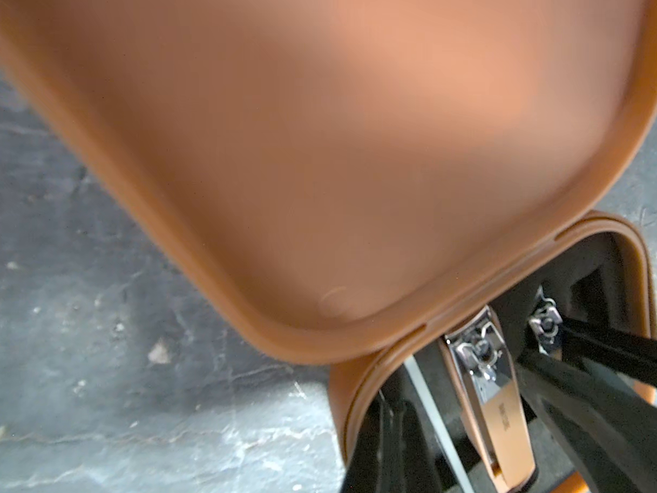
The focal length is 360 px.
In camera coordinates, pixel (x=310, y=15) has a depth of 74 mm.
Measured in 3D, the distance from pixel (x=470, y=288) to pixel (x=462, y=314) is 7 mm.
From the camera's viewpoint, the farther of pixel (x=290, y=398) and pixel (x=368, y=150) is pixel (x=290, y=398).
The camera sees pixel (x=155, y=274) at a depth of 90 mm.
